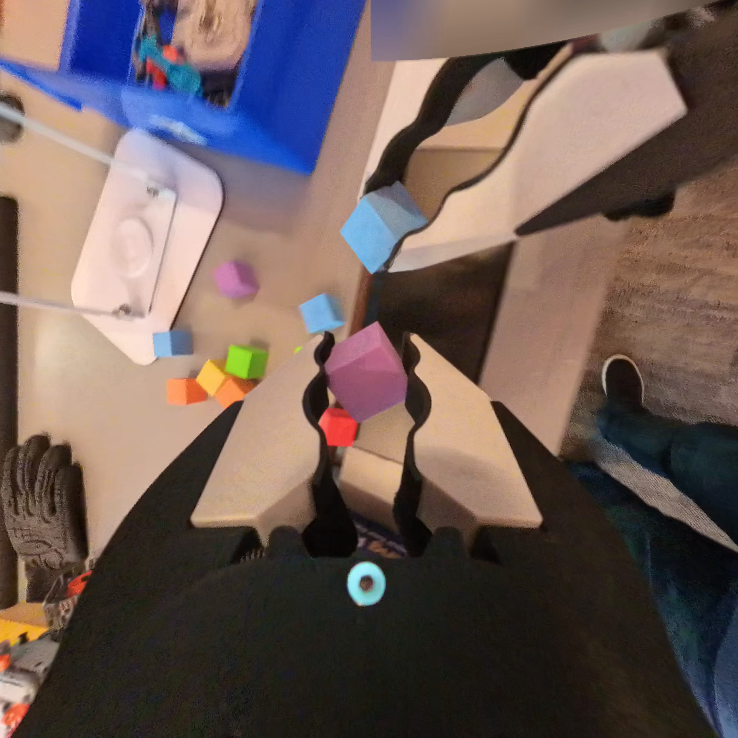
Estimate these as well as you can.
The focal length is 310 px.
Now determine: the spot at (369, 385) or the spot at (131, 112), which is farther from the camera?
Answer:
The spot at (131, 112) is further.
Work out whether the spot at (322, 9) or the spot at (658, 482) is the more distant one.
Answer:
The spot at (658, 482), by depth.
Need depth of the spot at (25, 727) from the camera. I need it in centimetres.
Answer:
About 4.0 cm.
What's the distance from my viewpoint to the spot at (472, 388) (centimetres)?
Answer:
9.8 cm.
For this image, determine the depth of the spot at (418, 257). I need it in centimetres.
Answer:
12.8 cm from the camera.
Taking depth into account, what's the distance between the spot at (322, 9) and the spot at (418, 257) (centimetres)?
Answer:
Somewhere around 22.4 cm.
